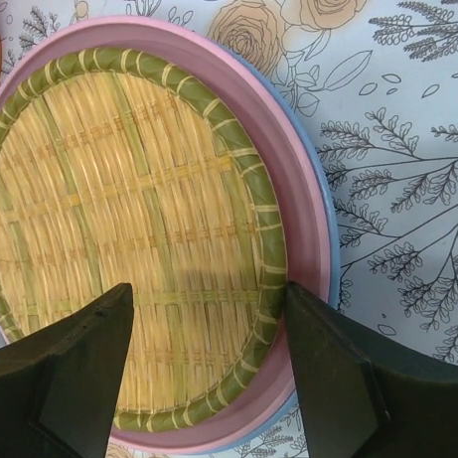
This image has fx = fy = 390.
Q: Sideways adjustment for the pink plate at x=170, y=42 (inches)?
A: 0.6 in left.
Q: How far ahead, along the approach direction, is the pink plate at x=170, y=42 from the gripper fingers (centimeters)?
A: Around 7.7 cm.
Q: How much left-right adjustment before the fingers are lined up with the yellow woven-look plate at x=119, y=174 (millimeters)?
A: 40 mm left.
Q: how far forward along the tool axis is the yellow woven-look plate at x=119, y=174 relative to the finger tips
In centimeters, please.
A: Around 5.3 cm.
